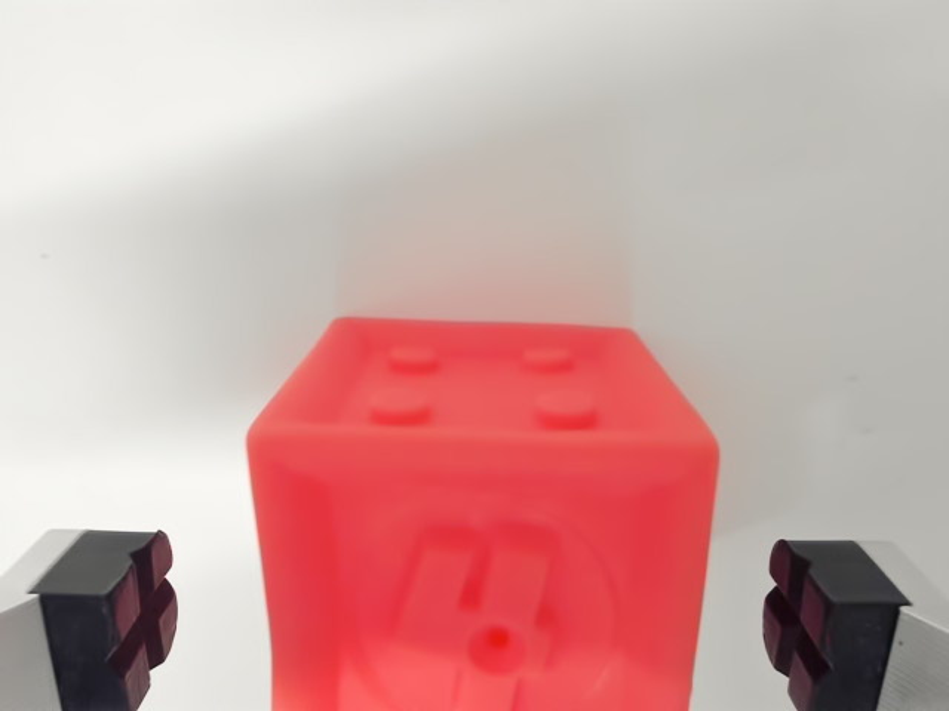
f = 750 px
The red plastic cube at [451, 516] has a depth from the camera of 9 cm.
